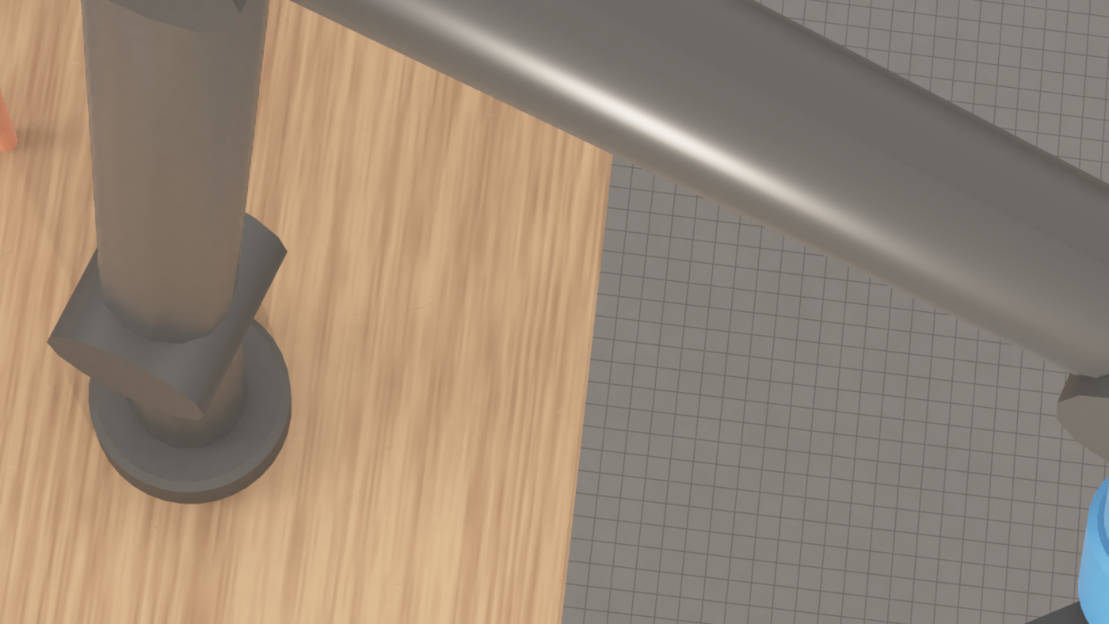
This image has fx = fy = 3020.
the spot at (62,218) vs the spot at (1034,138) nearer = spot at (62,218)
the spot at (72,9) depth from viewpoint (metres) = 1.48
depth of the spot at (155,466) (metres) = 1.39
